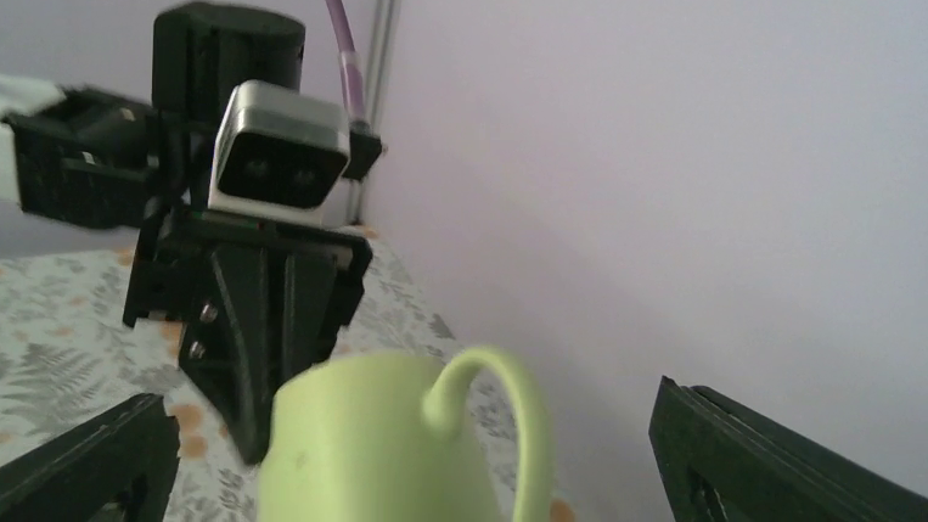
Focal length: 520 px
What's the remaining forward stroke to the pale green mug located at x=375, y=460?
Approx. 36 millimeters.
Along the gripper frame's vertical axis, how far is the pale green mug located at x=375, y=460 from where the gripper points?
52 millimeters down.
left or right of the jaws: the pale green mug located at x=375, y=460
Left.
